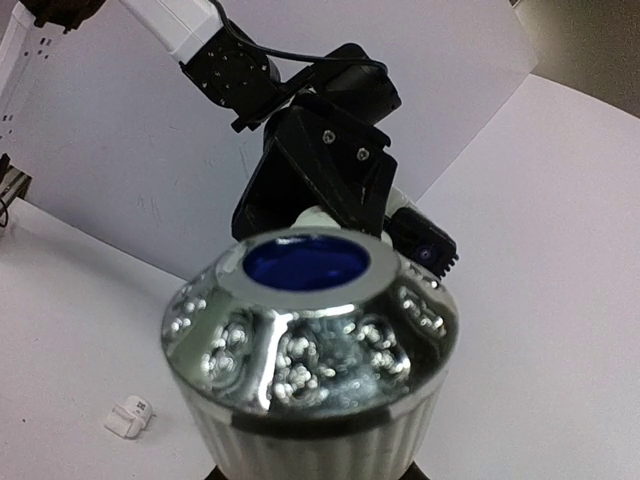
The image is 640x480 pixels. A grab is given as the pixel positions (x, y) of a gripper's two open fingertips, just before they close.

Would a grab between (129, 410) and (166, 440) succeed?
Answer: No

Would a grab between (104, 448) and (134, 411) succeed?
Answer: No

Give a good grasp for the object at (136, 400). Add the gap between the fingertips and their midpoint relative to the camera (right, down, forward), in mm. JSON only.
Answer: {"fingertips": [[110, 402], [146, 435]], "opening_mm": 64, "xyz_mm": [-240, 232, 362]}

